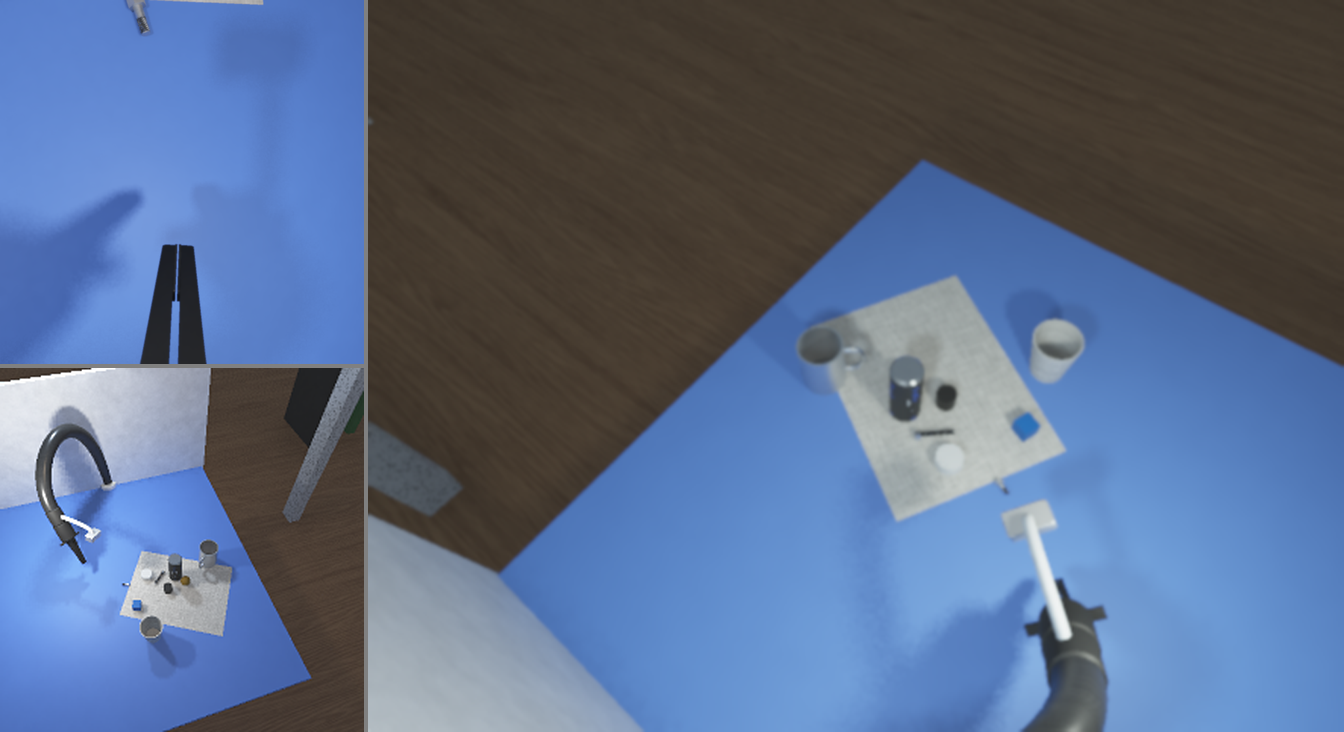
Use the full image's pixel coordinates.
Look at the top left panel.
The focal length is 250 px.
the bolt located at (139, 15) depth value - 192 mm.
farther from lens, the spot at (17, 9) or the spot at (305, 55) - The spot at (305, 55).
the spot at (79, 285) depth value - 201 mm.
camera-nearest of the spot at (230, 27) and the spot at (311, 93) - The spot at (230, 27).
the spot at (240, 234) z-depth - 250 mm.
